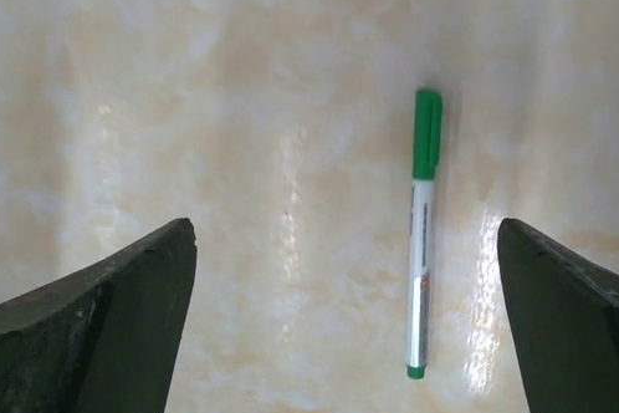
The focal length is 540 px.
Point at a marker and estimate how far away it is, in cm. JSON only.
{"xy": [429, 100], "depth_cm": 25.3}
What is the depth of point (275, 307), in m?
0.286
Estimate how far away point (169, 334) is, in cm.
12.2
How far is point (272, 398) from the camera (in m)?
0.293
